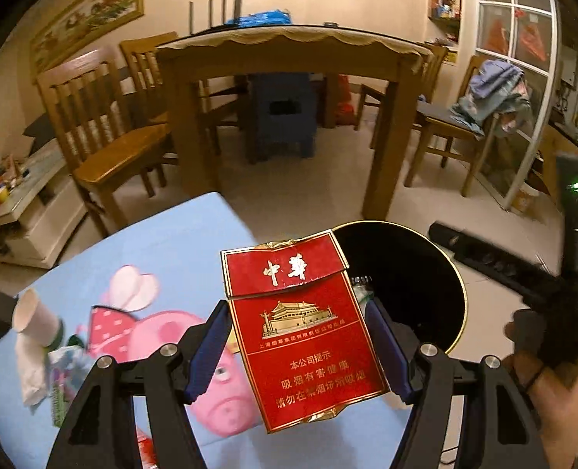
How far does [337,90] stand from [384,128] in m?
1.21

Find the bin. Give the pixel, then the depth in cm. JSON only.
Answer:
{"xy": [456, 286], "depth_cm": 28.2}

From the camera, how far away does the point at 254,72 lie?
561 mm

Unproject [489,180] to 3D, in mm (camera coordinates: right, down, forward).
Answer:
(1475, -420, 1251)

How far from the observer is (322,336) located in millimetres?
107

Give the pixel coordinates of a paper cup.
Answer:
[34,315]

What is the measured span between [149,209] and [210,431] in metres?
1.21

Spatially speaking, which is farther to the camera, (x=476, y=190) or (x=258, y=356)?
(x=476, y=190)

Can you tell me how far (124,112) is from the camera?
816 millimetres

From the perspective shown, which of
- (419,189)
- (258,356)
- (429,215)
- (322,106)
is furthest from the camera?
(322,106)

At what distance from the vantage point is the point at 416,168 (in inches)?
44.44

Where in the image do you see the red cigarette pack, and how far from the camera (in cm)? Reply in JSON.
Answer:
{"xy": [301, 336], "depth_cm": 10.6}

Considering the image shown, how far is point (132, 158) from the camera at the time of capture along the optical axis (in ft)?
2.05

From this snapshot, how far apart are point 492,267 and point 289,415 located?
0.468 ft

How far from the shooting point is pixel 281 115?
122.7 cm

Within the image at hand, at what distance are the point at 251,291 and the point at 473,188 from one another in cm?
175.9

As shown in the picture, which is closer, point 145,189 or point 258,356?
point 258,356

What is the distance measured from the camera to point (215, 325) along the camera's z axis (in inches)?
3.74

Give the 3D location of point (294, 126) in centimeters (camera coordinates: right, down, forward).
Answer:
(2.9, -63.0, 127.9)

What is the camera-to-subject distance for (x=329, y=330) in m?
0.11

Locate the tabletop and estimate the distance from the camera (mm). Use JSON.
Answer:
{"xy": [171, 243], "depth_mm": 295}
